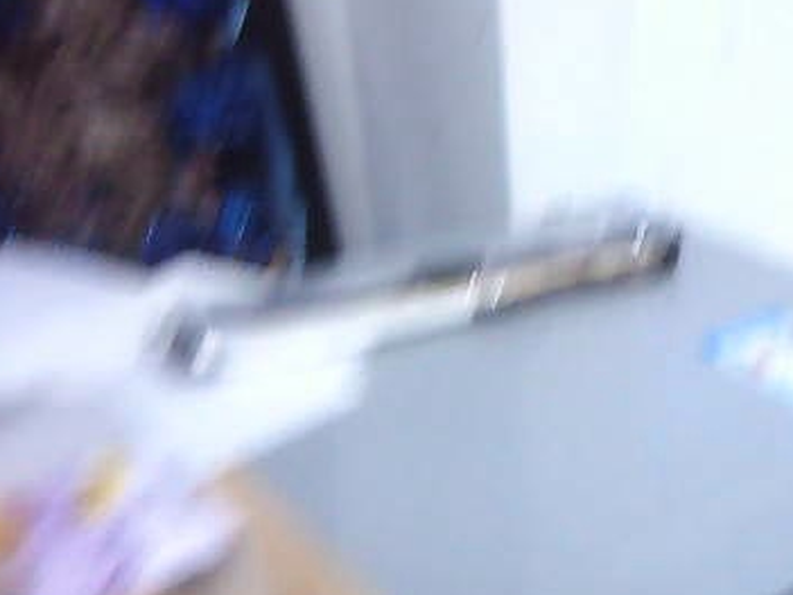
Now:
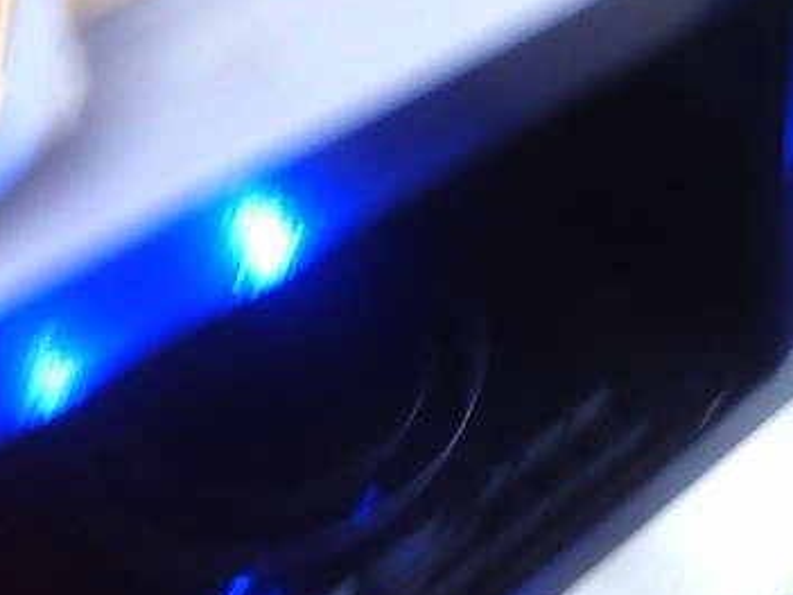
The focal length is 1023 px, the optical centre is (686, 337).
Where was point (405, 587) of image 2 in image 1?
out of view
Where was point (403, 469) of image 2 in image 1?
out of view
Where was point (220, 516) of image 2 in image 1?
out of view
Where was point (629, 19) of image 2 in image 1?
out of view
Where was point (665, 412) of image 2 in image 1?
out of view
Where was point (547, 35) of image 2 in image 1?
out of view
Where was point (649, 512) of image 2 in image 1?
out of view
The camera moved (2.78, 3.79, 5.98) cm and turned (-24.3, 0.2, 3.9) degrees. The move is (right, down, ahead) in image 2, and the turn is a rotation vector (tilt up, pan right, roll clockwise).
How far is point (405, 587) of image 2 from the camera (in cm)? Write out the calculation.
Match in image 1: out of view, so can't triangulate
Depth by eye ≈ 37.1 cm
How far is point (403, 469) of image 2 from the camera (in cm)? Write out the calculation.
Match in image 1: out of view, so can't triangulate
Depth by eye ≈ 39.6 cm
